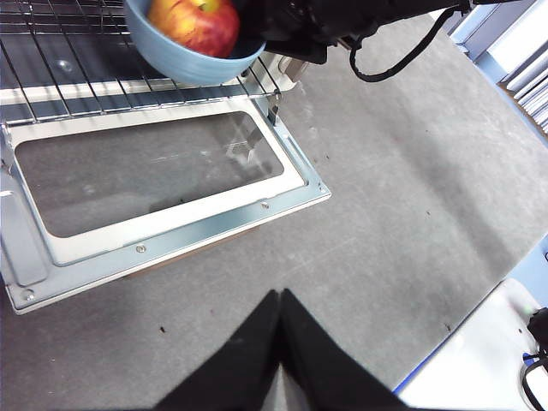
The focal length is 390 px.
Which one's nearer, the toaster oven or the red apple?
The red apple.

